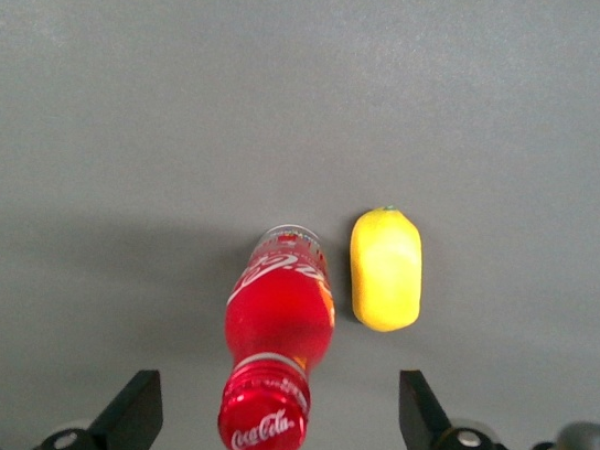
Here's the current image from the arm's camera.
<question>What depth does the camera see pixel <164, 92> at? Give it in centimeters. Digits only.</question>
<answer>28.3</answer>
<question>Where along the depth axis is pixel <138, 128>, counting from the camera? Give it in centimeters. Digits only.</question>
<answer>28.7</answer>
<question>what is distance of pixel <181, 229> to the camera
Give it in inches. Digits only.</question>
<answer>11.8</answer>
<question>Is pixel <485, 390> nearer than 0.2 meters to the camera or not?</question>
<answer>No</answer>
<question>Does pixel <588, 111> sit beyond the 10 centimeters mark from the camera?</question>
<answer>Yes</answer>
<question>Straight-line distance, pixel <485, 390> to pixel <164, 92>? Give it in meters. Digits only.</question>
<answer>0.323</answer>
